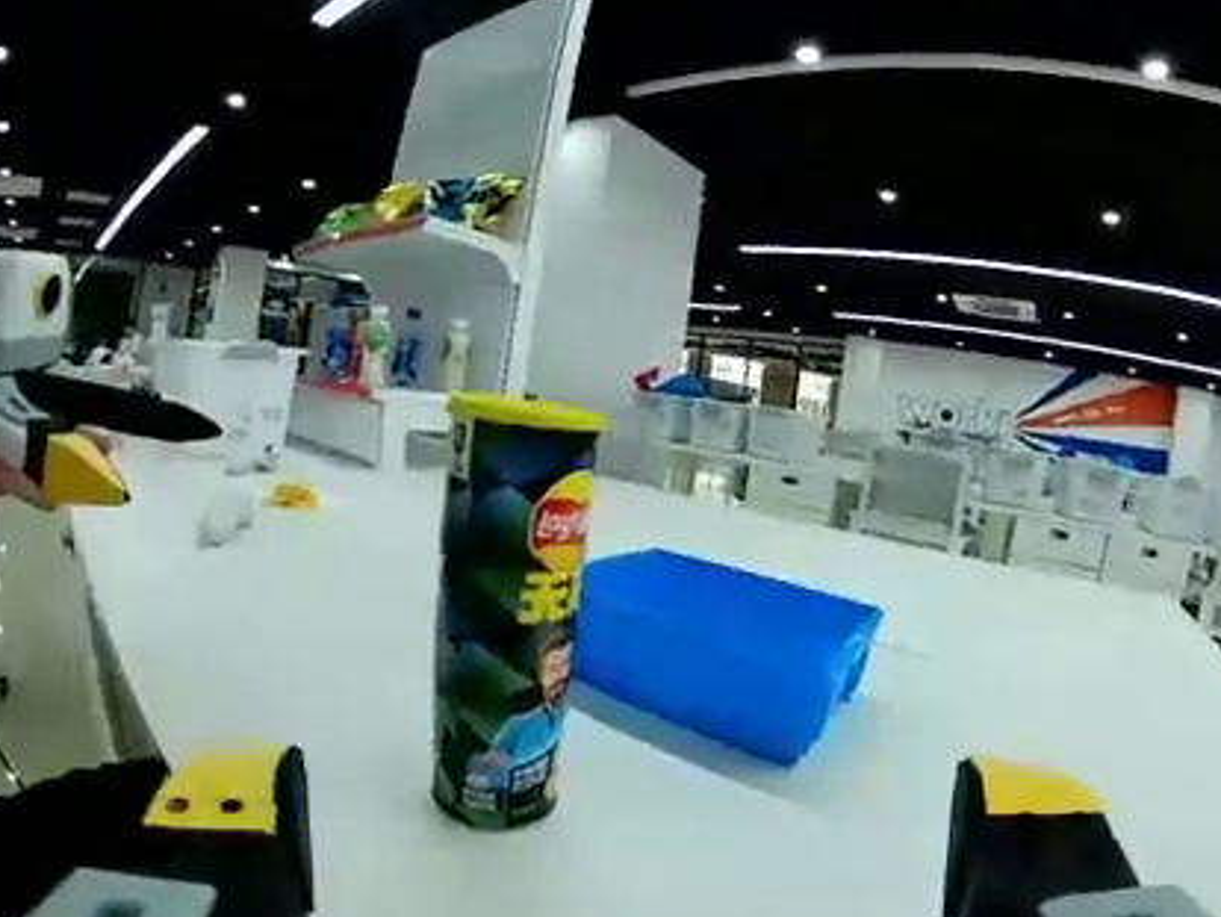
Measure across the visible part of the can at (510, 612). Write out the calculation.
True size ≈ 6.1 cm
Endpoints: (438, 608), (576, 617)
Size in pixels = √((576 − 438)² + (617 − 608)²) = 138 px
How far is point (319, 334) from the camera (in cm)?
141.8
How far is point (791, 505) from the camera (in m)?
2.64
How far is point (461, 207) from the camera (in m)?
1.33
